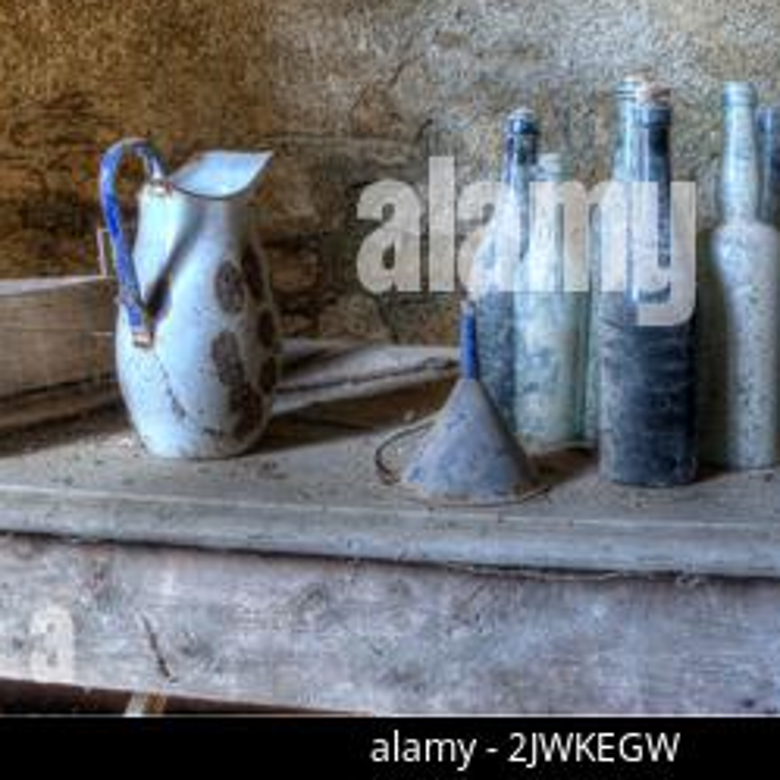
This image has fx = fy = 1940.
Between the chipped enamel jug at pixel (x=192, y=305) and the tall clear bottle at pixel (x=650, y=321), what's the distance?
~0.37m
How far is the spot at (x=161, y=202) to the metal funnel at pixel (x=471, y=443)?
~0.32m
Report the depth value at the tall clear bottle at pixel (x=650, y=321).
~1.50m
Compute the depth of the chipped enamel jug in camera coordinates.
~1.56m
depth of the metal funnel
~1.53m
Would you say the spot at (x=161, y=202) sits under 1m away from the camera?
no
